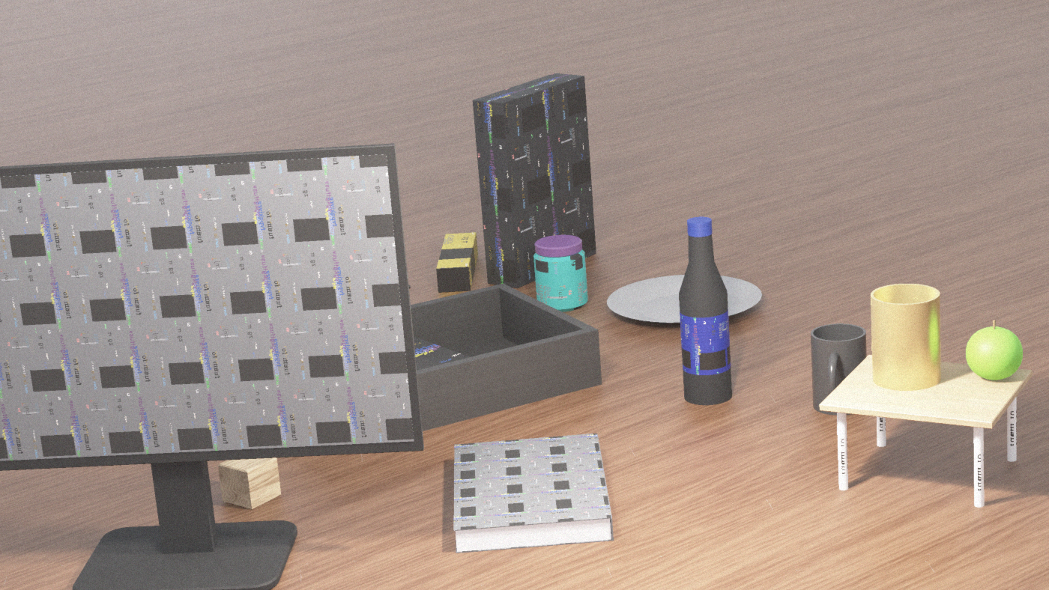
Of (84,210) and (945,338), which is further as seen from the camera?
(945,338)

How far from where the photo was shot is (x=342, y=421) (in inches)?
85.79

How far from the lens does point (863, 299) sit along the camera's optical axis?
293.7 cm

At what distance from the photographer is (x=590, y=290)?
3068mm

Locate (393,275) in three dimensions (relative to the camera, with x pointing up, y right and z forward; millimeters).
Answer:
(20, -134, 2126)

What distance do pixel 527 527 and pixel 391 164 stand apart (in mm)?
422

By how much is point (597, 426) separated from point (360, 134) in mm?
1748

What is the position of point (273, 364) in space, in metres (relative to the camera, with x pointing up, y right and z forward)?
(-0.072, -0.261, 2.164)

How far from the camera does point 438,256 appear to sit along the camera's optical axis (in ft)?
10.822

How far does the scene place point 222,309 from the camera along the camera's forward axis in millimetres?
2148

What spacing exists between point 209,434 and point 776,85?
2.363 m

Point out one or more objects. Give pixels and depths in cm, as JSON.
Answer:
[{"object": "mug", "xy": [835, 358], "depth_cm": 247.6}, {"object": "book", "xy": [530, 493], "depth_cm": 228.9}]

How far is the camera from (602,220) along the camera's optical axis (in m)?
3.428

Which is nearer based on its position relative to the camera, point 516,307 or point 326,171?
point 326,171

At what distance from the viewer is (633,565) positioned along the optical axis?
2.157 metres

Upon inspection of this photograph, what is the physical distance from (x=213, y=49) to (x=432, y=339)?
2.556 metres

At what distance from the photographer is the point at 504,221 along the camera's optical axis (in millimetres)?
3081

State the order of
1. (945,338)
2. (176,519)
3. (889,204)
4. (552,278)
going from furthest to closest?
(889,204) → (552,278) → (945,338) → (176,519)
